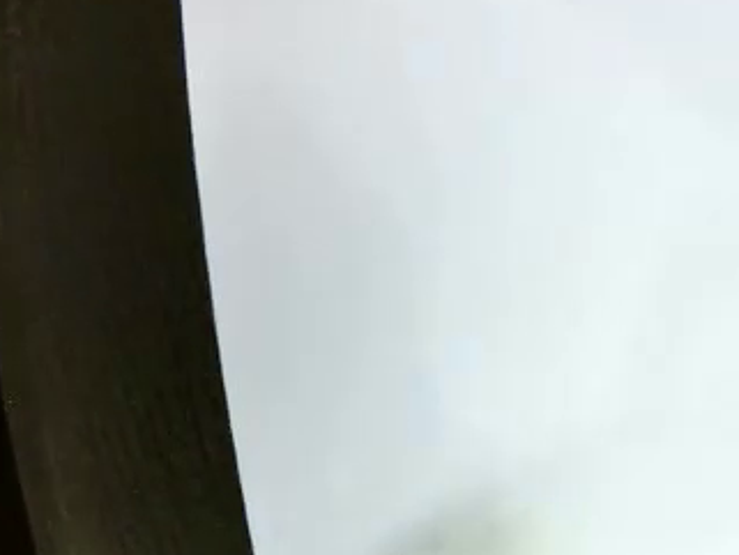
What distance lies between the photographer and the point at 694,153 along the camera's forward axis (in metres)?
0.166

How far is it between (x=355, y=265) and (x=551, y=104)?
4.9cm

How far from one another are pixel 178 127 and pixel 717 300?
0.384 feet

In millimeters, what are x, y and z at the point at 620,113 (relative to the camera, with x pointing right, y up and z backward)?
(50, 34, -161)

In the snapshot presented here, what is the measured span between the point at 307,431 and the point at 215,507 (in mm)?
27

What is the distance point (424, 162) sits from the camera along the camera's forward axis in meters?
0.153

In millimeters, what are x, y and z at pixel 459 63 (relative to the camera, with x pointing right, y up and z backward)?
(16, 40, -151)

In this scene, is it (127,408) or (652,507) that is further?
(652,507)

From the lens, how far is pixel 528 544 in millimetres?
172

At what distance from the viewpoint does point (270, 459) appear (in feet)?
0.521

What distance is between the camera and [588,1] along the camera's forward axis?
0.155 metres

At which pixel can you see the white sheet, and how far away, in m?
(583,236), 0.162 m

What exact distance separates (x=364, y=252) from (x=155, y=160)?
1.65 inches

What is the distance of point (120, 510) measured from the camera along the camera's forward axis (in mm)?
159

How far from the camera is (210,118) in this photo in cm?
14.1

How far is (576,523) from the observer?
0.172 m

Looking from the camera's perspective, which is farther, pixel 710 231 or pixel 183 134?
pixel 710 231
